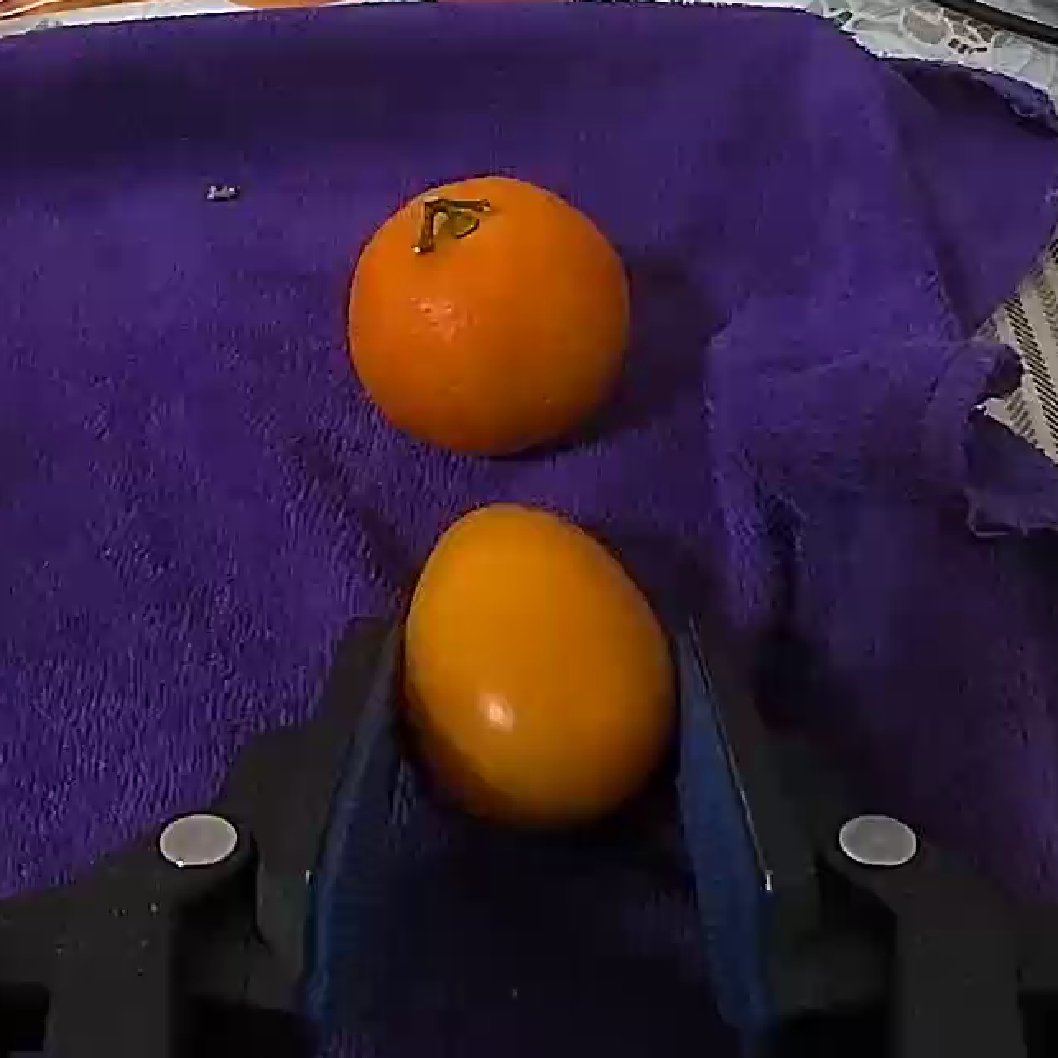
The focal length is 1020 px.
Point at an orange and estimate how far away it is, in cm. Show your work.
Pixel: (484, 292)
Opposite edges: (349, 316), (627, 316)
Apparent size = 627 - 349 = 278 px
Physical size ~ 4.0 cm
Distance = focal length * physical size / apparent size = 1020 * 4.0 / 278 = 14.7 cm
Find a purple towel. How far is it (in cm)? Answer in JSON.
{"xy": [18, 492], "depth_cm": 15.5}
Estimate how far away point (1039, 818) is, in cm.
8.6
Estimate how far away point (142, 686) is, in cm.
13.2
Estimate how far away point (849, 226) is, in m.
0.148
